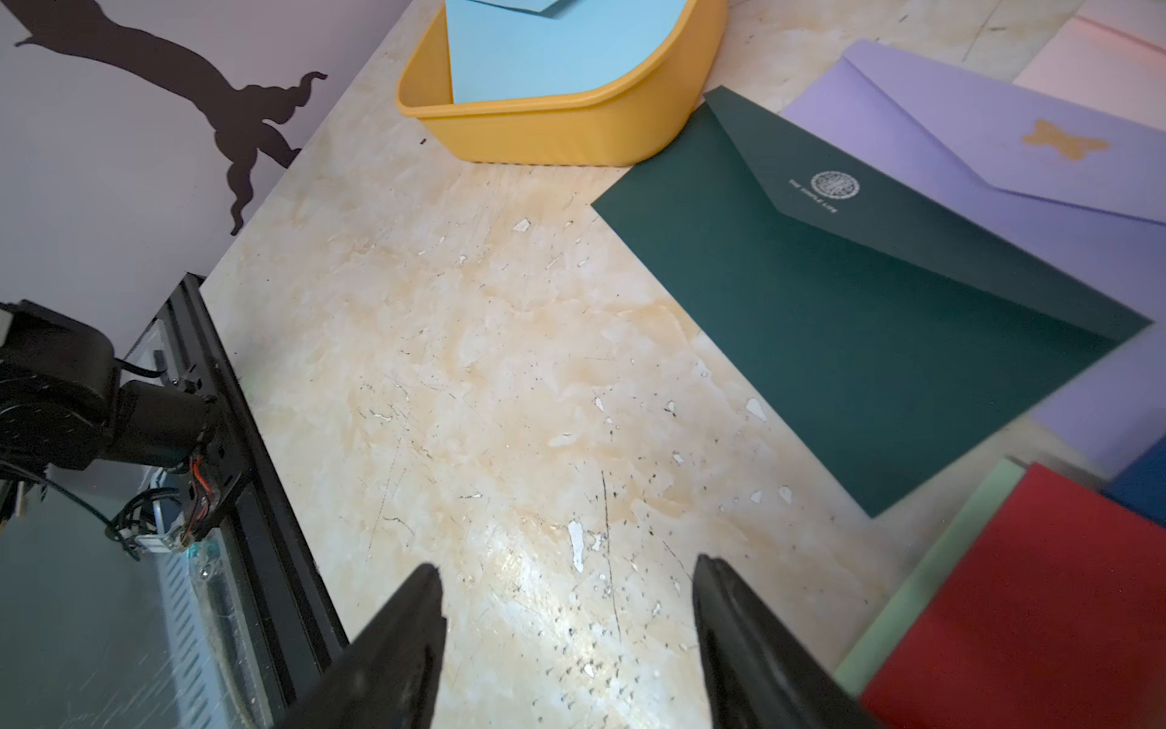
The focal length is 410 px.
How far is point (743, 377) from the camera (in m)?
0.197
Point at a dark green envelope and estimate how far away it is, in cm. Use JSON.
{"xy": [896, 327], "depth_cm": 17.6}
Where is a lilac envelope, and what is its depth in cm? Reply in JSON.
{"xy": [1042, 168], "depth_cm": 16.9}
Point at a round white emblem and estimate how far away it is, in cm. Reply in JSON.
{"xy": [835, 186], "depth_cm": 20.0}
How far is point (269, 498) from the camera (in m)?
0.322
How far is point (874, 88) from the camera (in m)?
0.221
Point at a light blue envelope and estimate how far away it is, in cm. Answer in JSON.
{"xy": [528, 49], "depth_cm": 30.6}
